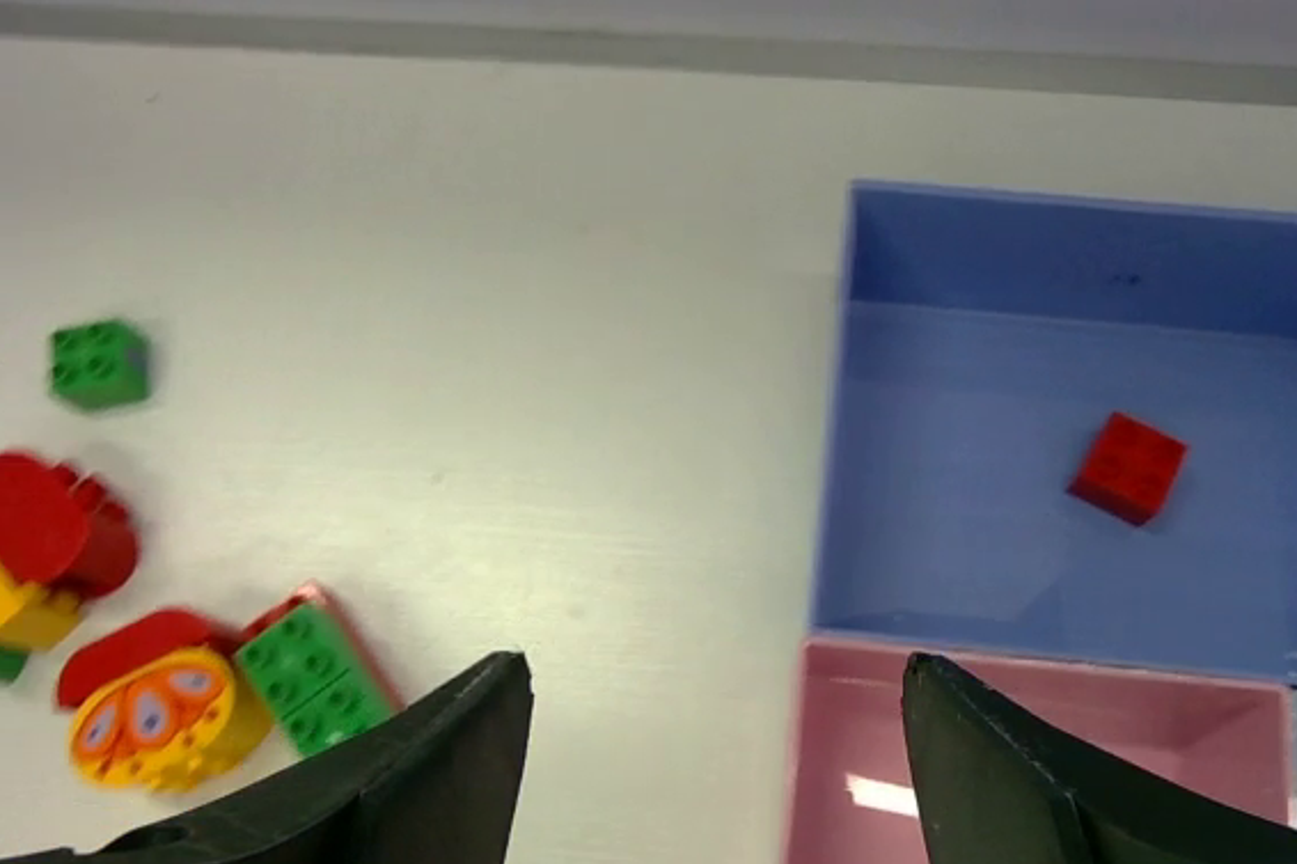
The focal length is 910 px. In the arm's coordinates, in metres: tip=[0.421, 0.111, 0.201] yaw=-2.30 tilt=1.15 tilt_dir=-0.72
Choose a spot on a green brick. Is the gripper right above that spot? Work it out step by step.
Green brick: at (101, 360)
Spot straight below the gripper: (740, 756)
Gap right in the picture ≈ -0.268 m
Gap up in the picture ≈ 0.163 m
Picture right, in the arm's axes = (cos(yaw), sin(yaw)) = (cos(-2.30), sin(-2.30)) = (-0.666, -0.746)
Picture up, in the arm's axes = (-sin(yaw), cos(yaw)) = (0.746, -0.666)
Move = gap right × picture right + gap up × picture up = -0.268 × (-0.666, -0.746) + 0.163 × (0.746, -0.666) = (0.300, 0.091) m
Goal = tip + move = (0.421, 0.111) + (0.300, 0.091) = (0.721, 0.202) m
Length of the move = √(0.300² + 0.091²) = 0.313 m
Lined up (within 0.02 m)? 0.313 ≥ 0.02, so no
